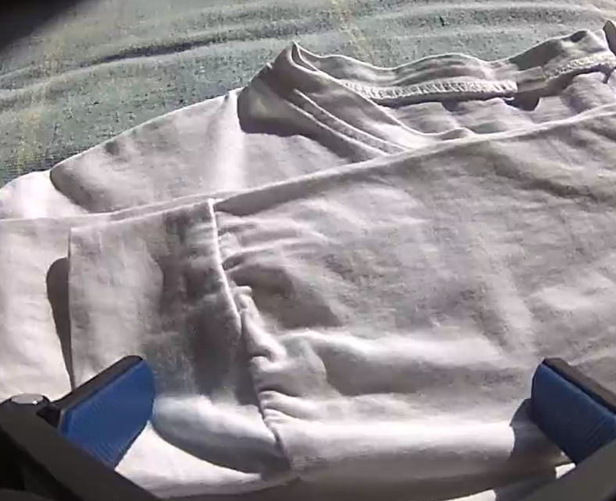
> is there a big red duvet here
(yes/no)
no
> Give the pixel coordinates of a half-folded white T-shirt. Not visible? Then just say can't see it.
(x=428, y=231)
